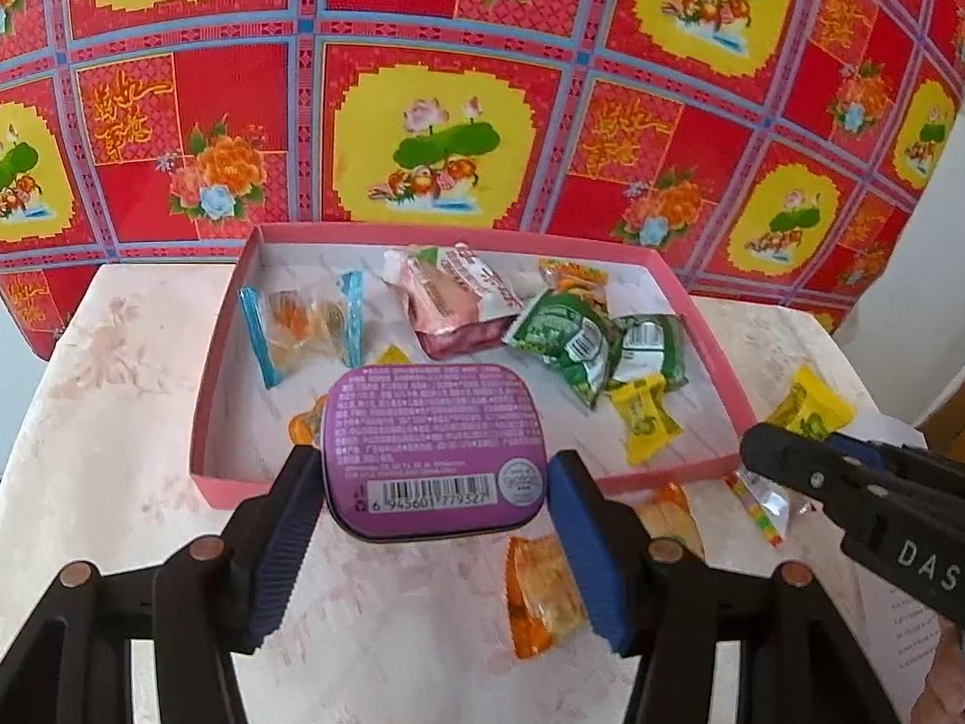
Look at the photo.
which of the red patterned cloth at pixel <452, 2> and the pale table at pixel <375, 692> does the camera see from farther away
the red patterned cloth
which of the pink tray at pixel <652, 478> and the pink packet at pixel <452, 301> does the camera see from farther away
the pink packet
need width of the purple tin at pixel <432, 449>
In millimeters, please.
58 millimeters
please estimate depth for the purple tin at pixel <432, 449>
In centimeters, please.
11.4 centimeters
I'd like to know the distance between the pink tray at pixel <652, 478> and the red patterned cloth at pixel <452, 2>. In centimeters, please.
24.8 centimeters
